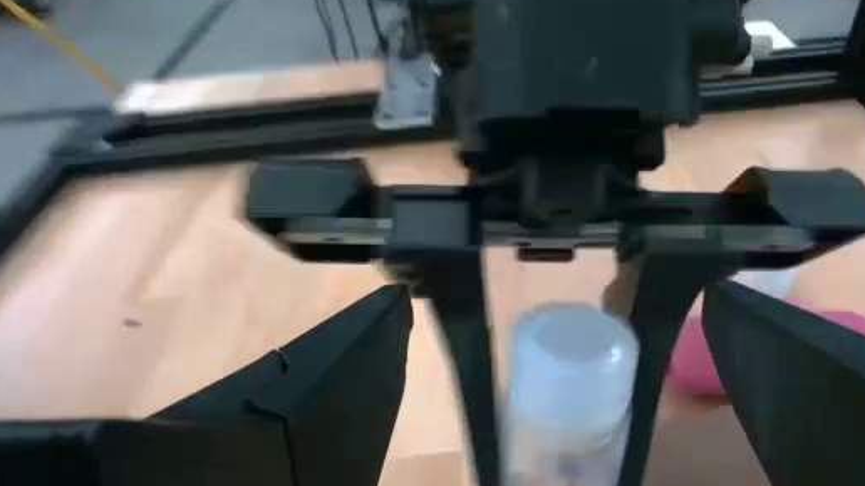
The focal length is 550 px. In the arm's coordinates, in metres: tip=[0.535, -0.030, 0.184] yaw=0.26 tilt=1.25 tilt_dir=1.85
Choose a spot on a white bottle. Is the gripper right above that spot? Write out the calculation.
White bottle: at (589, 371)
Spot straight below the gripper: (559, 347)
Gap right in the image ≈ 0.006 m
Gap up in the image ≈ -0.006 m
Image right, in the arm's axes = (cos(yaw), sin(yaw)) = (cos(0.26), sin(0.26)) = (0.966, 0.257)
Image up, in the arm's axes = (-sin(yaw), cos(yaw)) = (-0.257, 0.966)
Move = gap right * image right + gap up * image up = 0.006 * (0.966, 0.257) + (-0.006) * (-0.257, 0.966) = (0.007, -0.004) m
Target = tip + move = (0.535, -0.030) + (0.007, -0.004) = (0.542, -0.034) m
Length of the move = sqrt(0.007^2 + (-0.004)^2) = 0.008 m
Lined up (within 0.02 m)? 0.008 < 0.02, so yes
